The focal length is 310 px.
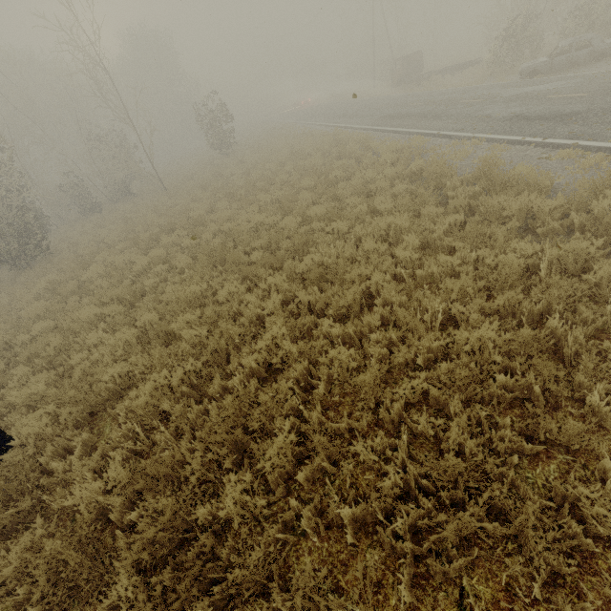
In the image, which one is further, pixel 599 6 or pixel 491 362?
pixel 599 6

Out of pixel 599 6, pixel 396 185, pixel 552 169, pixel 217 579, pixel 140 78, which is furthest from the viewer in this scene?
pixel 140 78

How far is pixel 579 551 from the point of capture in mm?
2553

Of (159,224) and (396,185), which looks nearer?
(396,185)

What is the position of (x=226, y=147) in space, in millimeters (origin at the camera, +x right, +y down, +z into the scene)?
(-6804, -13649, 26391)

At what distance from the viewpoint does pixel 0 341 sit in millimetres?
8359

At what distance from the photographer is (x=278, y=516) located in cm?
344

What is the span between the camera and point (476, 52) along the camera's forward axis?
34750 millimetres

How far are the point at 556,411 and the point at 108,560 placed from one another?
5198mm

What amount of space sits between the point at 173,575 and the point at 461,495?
9.94ft

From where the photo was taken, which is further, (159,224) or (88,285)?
(159,224)

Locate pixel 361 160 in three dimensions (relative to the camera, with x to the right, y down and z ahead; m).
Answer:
(2.36, -6.11, 12.90)

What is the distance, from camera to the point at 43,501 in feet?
14.9

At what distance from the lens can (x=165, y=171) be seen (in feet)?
111

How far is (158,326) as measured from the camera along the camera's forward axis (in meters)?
6.55

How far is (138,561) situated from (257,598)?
1.26 metres

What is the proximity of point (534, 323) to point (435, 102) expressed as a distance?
18.3 m

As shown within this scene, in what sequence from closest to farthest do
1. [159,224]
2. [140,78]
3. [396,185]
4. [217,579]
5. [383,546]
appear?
[383,546] → [217,579] → [396,185] → [159,224] → [140,78]

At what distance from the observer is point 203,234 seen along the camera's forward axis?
1146 cm

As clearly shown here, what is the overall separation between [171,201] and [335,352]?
681 inches

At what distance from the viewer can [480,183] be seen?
24.2 ft

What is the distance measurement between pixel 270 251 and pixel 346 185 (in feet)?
14.9

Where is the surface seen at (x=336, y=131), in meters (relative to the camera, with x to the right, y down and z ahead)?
(1.91, -10.74, 18.83)
